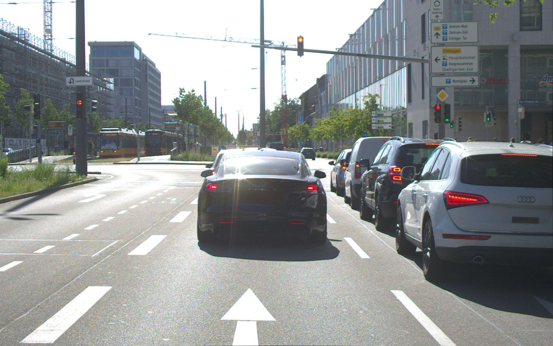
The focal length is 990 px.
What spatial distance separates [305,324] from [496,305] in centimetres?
229

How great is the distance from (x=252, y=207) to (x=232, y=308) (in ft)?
17.3

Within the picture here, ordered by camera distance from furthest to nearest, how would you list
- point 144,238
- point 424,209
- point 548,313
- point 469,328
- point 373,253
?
point 144,238, point 373,253, point 424,209, point 548,313, point 469,328

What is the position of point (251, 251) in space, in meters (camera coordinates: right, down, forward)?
(-0.32, 1.15, 14.06)

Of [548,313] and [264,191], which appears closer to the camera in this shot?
[548,313]

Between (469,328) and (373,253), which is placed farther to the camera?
(373,253)

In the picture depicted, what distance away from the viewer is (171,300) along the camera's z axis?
9.57 m

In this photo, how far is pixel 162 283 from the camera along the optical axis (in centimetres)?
1069

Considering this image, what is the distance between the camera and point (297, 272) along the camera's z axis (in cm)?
1188

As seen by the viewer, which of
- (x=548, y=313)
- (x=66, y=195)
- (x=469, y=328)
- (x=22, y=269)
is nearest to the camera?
(x=469, y=328)

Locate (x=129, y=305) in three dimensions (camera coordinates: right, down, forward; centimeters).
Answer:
(-137, 127, 929)

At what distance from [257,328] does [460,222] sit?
3435 mm

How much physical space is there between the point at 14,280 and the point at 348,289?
143 inches

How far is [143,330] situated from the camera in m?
8.02

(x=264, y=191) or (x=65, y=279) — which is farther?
(x=264, y=191)

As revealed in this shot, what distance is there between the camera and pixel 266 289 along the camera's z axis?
10.4 meters

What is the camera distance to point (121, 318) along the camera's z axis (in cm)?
856

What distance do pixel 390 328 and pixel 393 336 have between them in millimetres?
481

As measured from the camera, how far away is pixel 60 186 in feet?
99.8

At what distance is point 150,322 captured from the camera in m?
8.41

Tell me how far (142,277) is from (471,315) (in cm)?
391

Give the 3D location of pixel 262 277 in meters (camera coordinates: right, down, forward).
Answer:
(-0.14, 1.22, 11.22)

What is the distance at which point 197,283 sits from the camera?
10.8m
